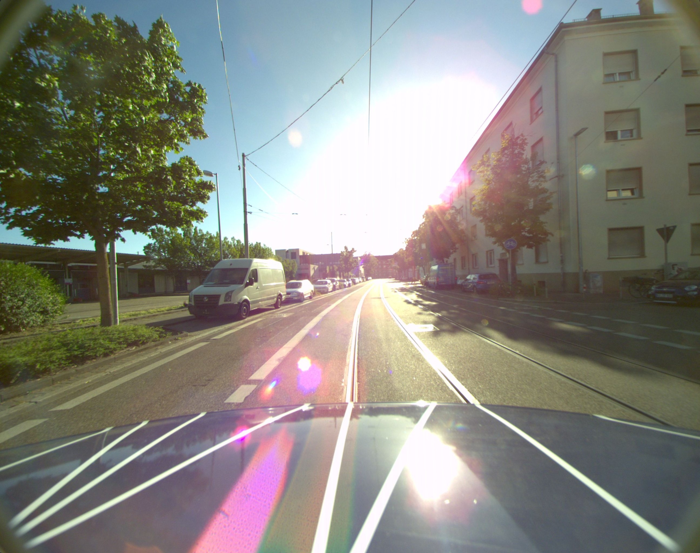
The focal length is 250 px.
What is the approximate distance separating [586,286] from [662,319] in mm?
4205

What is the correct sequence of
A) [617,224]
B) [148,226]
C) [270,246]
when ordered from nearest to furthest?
[148,226], [617,224], [270,246]

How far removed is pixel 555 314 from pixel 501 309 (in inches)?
78.0

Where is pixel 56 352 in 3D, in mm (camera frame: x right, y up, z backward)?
(-5486, -1359, -4577)

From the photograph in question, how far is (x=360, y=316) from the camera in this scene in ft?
34.3

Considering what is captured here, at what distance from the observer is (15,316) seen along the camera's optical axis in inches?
262

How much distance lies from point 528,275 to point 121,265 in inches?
1747

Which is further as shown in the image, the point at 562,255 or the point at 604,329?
the point at 562,255

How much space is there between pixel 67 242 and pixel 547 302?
17055 mm

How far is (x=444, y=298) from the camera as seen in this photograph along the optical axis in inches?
645

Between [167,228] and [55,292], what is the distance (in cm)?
583

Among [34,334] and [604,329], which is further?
[34,334]

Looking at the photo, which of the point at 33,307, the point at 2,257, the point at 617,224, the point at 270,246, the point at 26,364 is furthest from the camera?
the point at 270,246

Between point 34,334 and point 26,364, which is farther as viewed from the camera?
point 34,334

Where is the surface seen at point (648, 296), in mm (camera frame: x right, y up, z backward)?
(11576, -683, -9589)

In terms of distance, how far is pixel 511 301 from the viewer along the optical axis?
42.5 ft

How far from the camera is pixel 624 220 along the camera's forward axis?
1327cm

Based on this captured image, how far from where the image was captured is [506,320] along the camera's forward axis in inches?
323

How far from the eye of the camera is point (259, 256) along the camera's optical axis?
52.4m

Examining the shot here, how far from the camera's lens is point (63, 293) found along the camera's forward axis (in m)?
8.17

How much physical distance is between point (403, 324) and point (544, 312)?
5.80 metres

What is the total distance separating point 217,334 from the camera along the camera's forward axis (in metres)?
7.85

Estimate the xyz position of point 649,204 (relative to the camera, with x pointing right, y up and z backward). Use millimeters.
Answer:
(15968, 3994, -13170)
